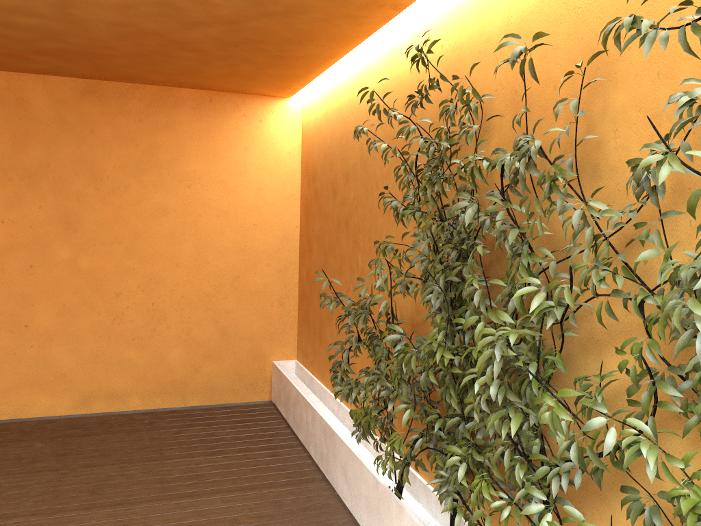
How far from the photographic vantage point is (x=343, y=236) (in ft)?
15.6

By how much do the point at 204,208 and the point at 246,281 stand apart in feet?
2.63

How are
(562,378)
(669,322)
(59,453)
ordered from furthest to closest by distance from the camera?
(59,453) → (562,378) → (669,322)

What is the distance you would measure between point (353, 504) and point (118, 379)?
2879 millimetres

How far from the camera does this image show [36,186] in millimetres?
5269

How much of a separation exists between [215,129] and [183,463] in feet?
9.86

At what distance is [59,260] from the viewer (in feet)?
17.6

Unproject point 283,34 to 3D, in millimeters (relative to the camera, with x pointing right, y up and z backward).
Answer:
(-426, 1458, -3877)

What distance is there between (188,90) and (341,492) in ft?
12.4

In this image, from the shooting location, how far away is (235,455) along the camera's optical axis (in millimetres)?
4639

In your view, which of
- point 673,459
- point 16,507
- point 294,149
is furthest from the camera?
point 294,149

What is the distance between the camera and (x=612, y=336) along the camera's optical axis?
2.04m

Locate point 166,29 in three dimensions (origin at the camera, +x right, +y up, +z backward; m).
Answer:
(-1.16, 1.48, -3.83)

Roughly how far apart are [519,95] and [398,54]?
4.56 ft

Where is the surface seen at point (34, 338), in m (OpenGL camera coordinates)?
(-2.79, -0.67, -5.36)

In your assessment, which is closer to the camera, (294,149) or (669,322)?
(669,322)

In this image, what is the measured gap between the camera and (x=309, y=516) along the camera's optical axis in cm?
373

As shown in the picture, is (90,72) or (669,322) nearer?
(669,322)

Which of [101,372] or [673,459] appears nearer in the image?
[673,459]

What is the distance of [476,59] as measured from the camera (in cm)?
287

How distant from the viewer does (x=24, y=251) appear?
5.28 m

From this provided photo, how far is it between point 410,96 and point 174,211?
3.32 m

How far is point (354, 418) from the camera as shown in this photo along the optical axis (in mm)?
3123
